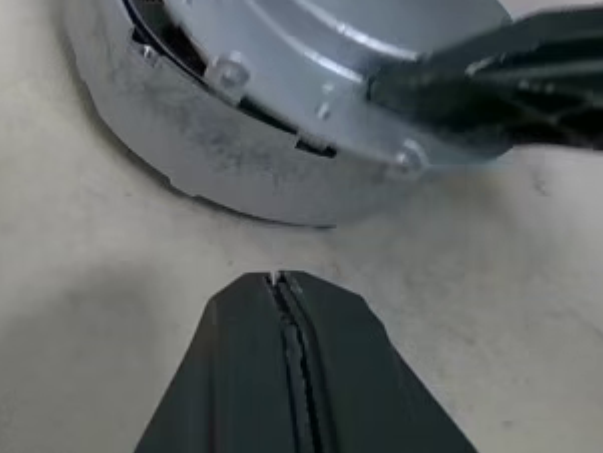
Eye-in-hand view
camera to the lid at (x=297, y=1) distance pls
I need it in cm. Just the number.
13

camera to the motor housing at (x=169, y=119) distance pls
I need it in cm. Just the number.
13

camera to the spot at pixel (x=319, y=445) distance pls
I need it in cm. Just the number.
6

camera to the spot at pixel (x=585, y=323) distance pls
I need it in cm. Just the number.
17

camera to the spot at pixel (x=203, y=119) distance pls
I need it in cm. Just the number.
13

